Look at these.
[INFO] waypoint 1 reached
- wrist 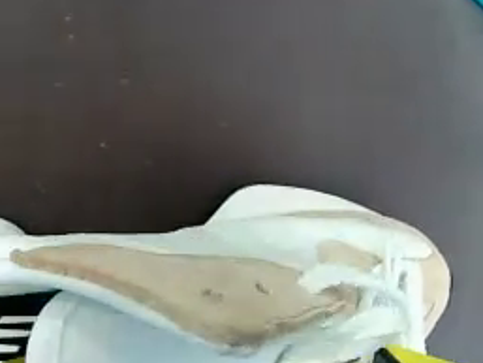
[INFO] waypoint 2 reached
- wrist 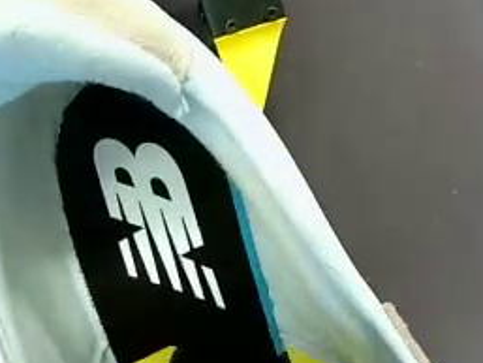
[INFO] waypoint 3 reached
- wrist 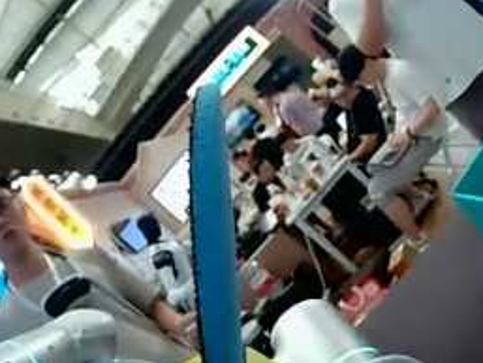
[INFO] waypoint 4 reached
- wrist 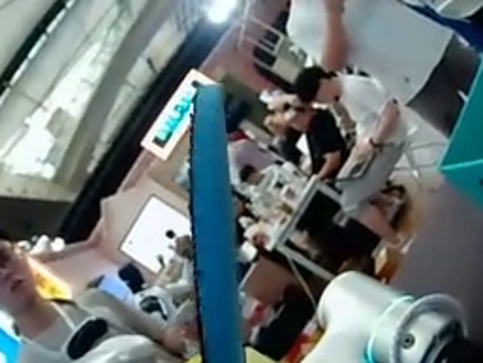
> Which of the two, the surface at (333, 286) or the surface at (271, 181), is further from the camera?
The surface at (271, 181)
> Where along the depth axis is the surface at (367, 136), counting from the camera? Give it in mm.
2311mm
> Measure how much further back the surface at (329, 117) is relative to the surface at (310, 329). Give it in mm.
958mm
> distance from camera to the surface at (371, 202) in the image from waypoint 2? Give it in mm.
162mm
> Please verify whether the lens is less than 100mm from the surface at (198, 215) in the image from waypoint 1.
Nope
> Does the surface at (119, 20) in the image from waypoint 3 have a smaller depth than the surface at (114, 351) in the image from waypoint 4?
Nope
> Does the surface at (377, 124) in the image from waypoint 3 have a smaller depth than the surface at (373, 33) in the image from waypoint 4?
Nope
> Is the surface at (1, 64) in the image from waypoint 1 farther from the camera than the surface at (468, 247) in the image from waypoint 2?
Nope
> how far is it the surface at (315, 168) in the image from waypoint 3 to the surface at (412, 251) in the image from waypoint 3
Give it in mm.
953mm
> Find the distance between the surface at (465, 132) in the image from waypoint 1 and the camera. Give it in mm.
300mm
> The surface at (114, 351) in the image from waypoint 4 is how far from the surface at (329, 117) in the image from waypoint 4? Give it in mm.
2710mm
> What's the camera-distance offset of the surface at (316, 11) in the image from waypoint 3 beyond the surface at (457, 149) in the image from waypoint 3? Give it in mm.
4199mm
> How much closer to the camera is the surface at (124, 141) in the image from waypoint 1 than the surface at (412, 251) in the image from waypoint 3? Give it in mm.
1751mm
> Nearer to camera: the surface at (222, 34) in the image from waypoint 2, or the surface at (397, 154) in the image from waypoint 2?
The surface at (222, 34) in the image from waypoint 2
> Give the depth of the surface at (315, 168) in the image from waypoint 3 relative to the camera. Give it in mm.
2655mm
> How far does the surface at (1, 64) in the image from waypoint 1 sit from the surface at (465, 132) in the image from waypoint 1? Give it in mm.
333mm
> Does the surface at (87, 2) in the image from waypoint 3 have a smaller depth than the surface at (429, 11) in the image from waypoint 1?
Nope
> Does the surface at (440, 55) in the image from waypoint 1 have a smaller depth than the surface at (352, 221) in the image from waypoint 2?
Nope
